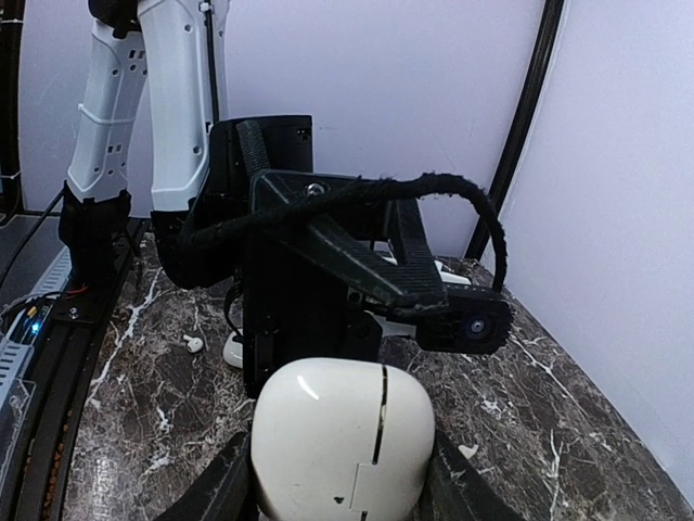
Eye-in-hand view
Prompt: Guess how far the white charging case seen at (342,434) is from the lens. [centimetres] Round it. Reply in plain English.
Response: It's 7cm away.

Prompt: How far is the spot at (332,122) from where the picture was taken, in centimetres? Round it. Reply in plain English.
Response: The spot at (332,122) sits about 65cm away.

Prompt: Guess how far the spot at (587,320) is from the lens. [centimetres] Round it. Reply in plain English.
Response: That's 55cm.

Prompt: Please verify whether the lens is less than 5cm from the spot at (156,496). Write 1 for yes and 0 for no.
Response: 0

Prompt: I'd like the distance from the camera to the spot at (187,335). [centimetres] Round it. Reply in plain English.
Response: Depth: 40cm.

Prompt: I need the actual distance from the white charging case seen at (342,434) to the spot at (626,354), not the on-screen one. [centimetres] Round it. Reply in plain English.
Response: Roughly 62cm.

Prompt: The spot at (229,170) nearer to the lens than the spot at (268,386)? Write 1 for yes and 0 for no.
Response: 0

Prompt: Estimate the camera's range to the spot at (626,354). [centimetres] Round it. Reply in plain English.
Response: Estimated at 47cm.

